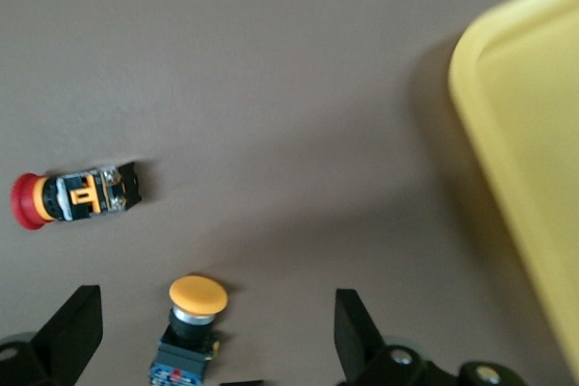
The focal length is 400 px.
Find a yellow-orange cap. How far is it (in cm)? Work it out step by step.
Pixel: (199, 296)
Opposite edges: (169, 295), (227, 295)
Size in the image = 227 - 169 = 58 px
True size ~ 3.8 cm
Depth = focal length * true size / size in the image = 400 * 3.8 / 58 = 26.2 cm
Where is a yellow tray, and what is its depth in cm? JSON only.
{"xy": [515, 60], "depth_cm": 25.8}
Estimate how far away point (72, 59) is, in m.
0.28
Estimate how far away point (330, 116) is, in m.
0.27
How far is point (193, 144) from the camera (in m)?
0.28
